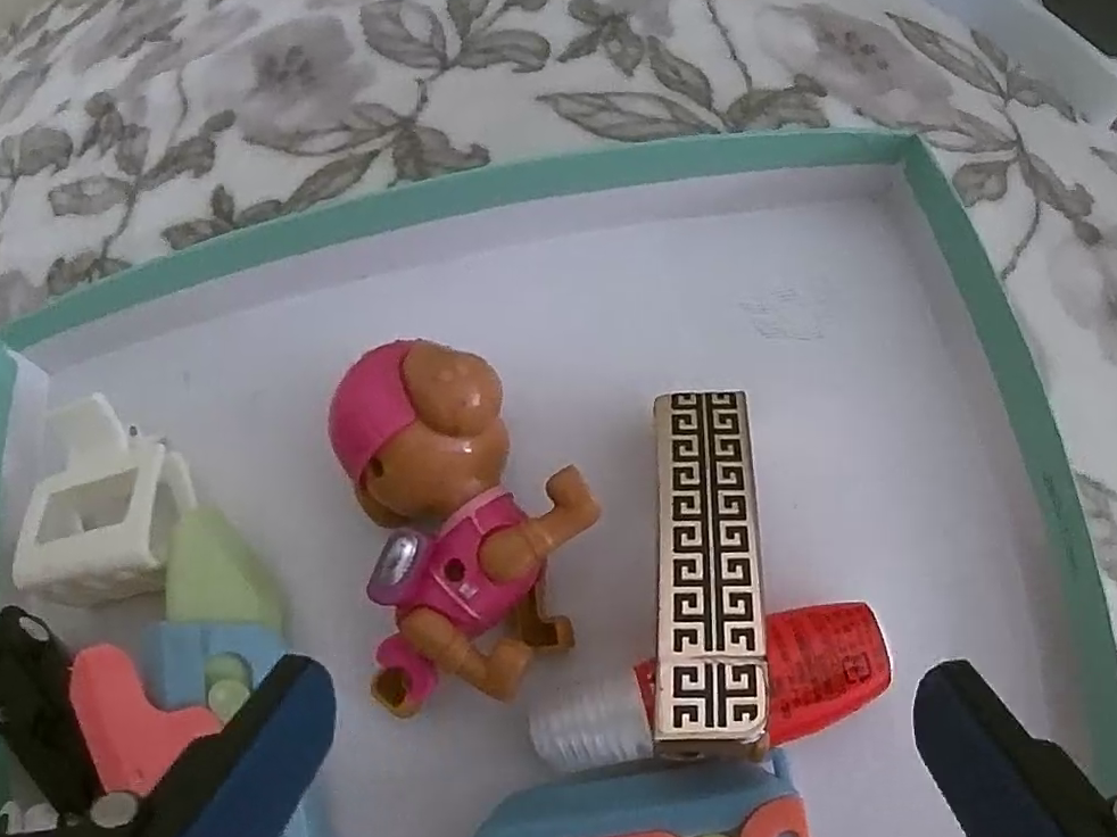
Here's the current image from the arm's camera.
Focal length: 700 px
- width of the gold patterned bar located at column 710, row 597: 2.0 cm
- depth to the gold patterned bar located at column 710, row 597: 12.9 cm
